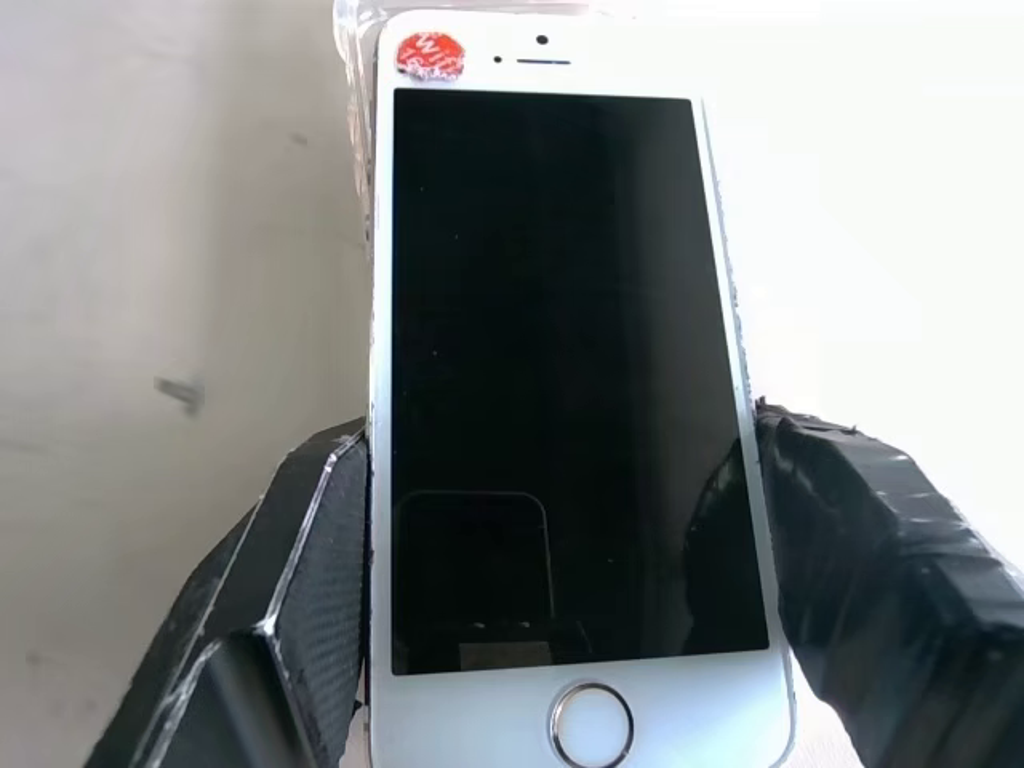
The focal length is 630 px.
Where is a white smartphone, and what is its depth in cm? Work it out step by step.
Location: (560, 400)
Opposite edges: (372, 389), (744, 389)
Size in pixels = 744 - 372 = 372 px
Physical size ~ 5.4 cm
Distance = focal length * physical size / size in pixels = 630 * 5.4 / 372 = 9.1 cm
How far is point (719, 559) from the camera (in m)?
0.09
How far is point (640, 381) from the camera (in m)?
0.09
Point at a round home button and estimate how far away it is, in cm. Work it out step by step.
Location: (592, 719)
Opposite edges: (551, 725), (632, 725)
Size in pixels = 632 - 551 = 81 px
Physical size ~ 1.0 cm
Distance = focal length * physical size / size in pixels = 630 * 1.0 / 81 = 7.8 cm
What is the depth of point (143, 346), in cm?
10.4
